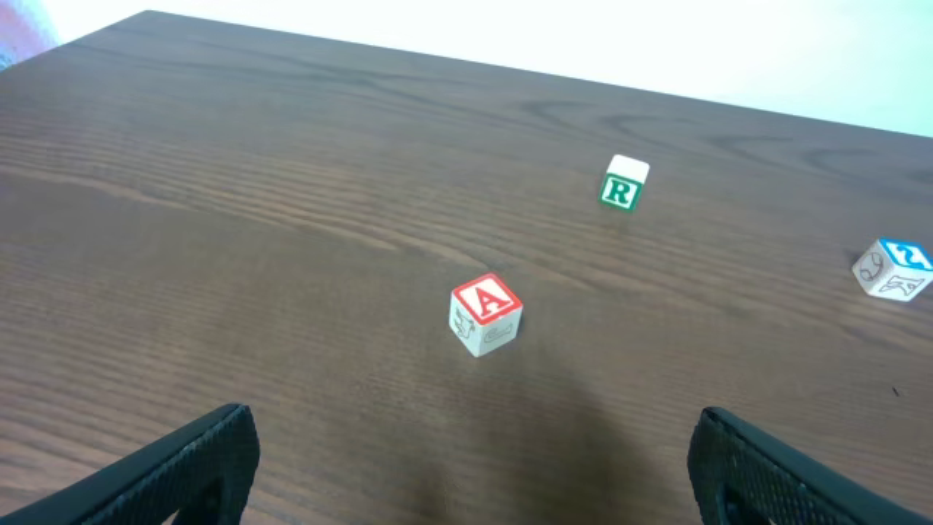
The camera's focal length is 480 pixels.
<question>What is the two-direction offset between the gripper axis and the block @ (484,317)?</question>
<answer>Move the gripper 0.8 cm to the right and 6.6 cm down.</answer>
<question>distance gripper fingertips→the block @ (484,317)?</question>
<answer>16.0 cm in a straight line.</answer>
